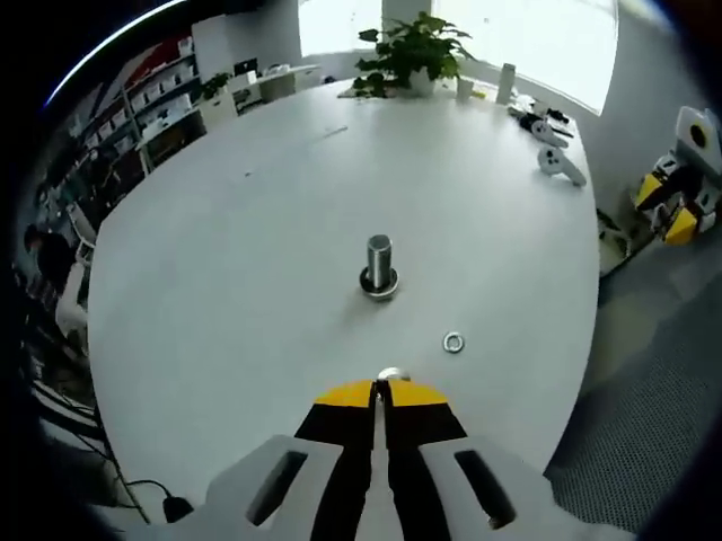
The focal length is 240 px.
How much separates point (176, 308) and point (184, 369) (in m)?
0.09

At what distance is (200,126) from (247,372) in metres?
3.20

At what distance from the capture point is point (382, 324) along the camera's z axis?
214 millimetres

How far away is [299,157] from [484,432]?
0.50m

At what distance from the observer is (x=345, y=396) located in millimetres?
87

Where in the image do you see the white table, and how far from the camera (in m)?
[226, 248], 0.274 m

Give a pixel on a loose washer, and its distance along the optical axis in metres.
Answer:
(454, 342), 0.201 metres

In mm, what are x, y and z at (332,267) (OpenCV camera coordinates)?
(-46, -8, 251)

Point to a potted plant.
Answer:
(417, 45)

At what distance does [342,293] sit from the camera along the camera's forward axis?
0.23 meters

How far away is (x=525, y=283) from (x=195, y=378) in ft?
1.22

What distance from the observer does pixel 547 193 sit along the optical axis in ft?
1.12

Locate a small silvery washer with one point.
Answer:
(389, 373)

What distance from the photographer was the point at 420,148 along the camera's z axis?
16.23 inches

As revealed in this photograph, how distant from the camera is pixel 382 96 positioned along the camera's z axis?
0.60m

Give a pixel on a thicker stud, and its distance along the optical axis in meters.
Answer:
[378,267], 0.193 meters

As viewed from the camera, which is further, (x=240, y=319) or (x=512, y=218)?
(x=512, y=218)

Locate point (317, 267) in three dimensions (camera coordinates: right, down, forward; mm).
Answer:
(-62, -8, 252)

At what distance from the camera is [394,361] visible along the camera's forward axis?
0.19 m

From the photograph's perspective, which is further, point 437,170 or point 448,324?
point 437,170

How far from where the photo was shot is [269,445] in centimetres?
5.1
